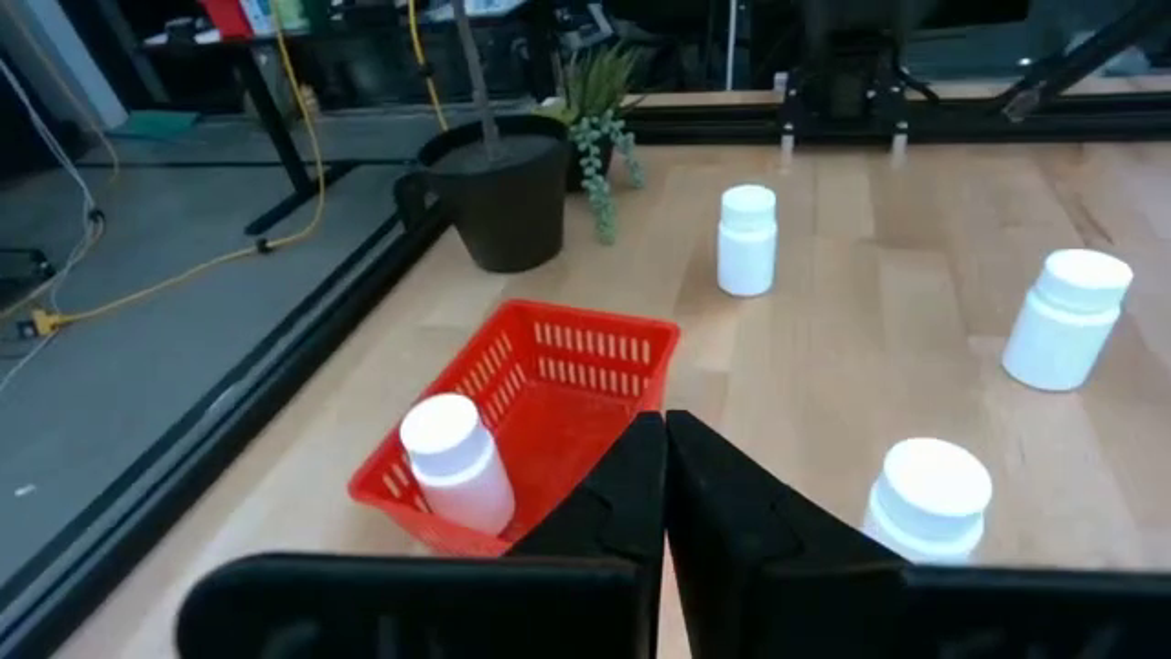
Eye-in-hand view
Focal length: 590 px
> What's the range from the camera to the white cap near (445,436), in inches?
Approx. 10.2 inches.
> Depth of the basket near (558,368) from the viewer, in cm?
Approx. 36.9 centimetres.
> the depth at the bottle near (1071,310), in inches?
Approx. 11.8 inches.
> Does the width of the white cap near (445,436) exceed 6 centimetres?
No.
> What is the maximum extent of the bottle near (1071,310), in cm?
Approx. 7.8 centimetres.
